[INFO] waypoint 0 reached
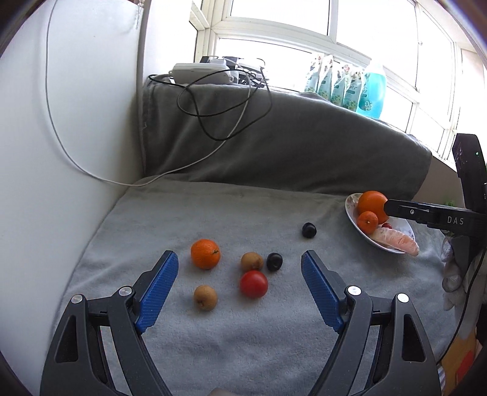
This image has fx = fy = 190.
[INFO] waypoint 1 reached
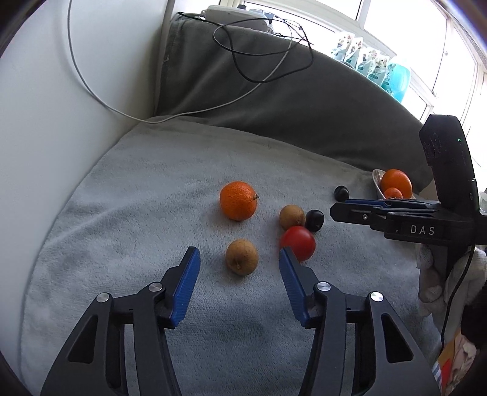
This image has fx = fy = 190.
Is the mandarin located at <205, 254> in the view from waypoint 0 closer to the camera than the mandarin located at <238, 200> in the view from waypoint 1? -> nope
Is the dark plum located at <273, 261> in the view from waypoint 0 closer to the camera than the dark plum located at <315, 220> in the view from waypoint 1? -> nope
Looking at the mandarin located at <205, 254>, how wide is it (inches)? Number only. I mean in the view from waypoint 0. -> 1.4
